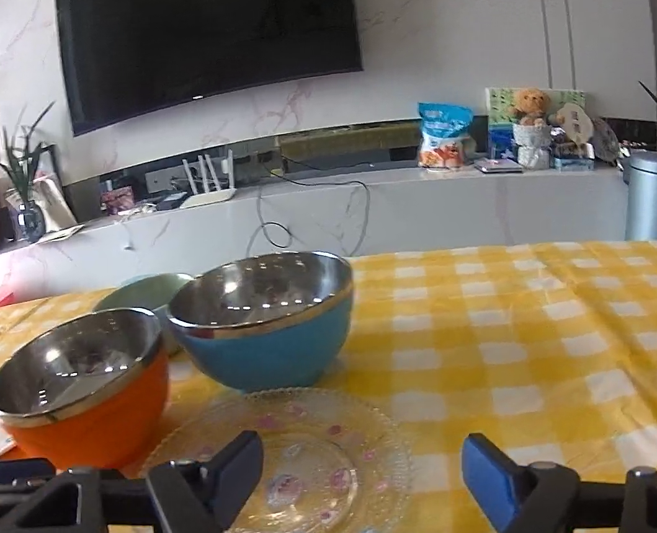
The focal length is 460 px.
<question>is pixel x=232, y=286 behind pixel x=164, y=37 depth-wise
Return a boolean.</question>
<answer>False</answer>
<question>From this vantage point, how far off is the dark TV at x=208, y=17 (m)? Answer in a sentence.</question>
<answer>The range from the camera to the dark TV at x=208, y=17 is 1.57 m.</answer>
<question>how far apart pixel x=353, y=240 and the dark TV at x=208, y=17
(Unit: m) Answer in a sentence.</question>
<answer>The vector from pixel x=353, y=240 to the dark TV at x=208, y=17 has a length of 1.04 m.</answer>
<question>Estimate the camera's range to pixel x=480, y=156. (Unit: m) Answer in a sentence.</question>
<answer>Looking through the camera, pixel x=480, y=156 is about 1.76 m away.</answer>
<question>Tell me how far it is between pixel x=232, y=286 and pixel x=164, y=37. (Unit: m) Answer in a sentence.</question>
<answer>Pixel x=232, y=286 and pixel x=164, y=37 sit about 1.67 m from each other.</answer>
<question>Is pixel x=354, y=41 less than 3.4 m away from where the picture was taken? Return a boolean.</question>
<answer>True</answer>
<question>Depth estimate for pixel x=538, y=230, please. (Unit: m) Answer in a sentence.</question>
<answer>The camera is separated from pixel x=538, y=230 by 1.55 m.</answer>
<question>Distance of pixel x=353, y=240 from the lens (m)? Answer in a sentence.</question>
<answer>The camera sees pixel x=353, y=240 at a depth of 1.65 m.</answer>
